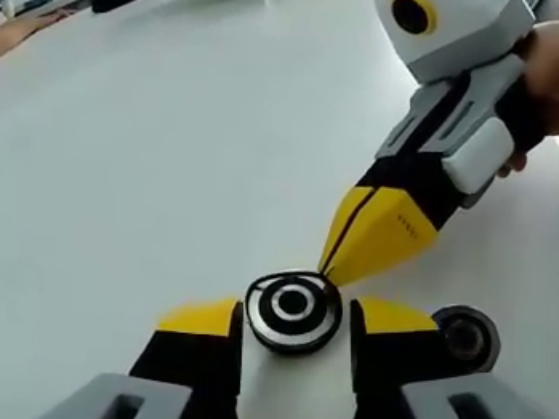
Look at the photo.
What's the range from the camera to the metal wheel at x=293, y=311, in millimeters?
approximately 153 mm
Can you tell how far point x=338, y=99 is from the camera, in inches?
approximately 13 in
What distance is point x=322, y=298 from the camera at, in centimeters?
approximately 16 cm
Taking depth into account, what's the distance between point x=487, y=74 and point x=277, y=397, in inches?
approximately 7 in
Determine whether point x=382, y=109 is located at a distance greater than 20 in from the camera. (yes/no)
no
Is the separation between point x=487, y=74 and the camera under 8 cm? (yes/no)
no
